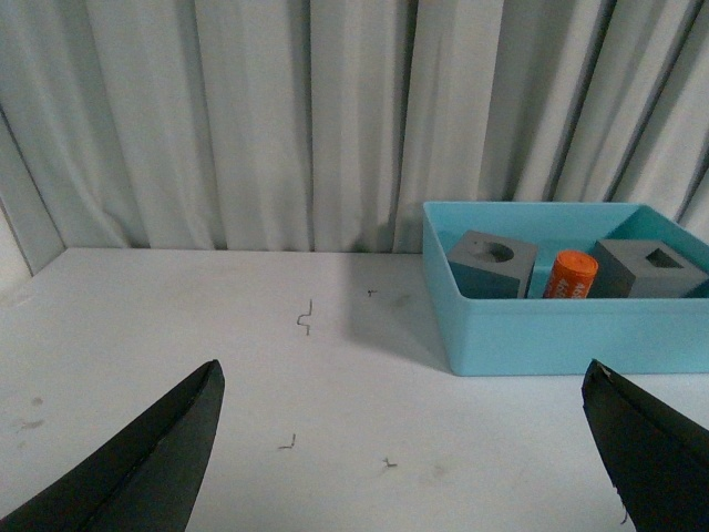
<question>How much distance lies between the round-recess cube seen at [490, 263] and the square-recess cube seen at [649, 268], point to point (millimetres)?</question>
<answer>180 millimetres</answer>
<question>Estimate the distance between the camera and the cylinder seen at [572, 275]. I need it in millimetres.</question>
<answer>462 millimetres</answer>
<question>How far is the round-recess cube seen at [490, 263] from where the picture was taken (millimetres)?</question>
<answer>497 millimetres</answer>
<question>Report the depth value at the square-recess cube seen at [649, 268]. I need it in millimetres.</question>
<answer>493 millimetres</answer>
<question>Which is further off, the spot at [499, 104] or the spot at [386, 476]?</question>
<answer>The spot at [499, 104]</answer>
